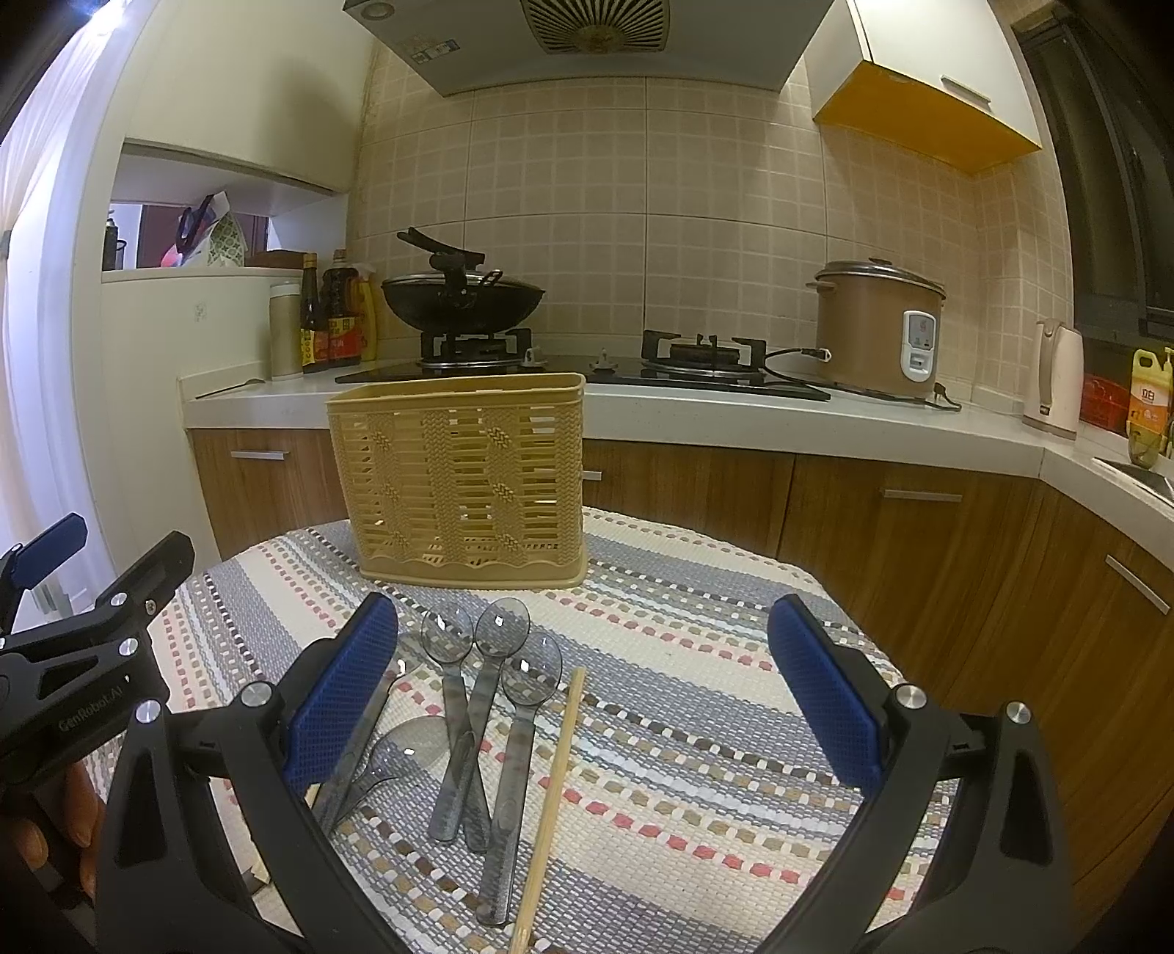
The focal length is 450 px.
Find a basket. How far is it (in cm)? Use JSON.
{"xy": [462, 481], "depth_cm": 29.5}
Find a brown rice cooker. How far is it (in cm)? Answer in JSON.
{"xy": [878, 329], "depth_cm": 63.6}
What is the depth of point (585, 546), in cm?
37.9
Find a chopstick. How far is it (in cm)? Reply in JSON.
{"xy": [552, 820], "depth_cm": 15.1}
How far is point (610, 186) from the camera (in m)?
0.909
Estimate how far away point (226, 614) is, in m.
0.261
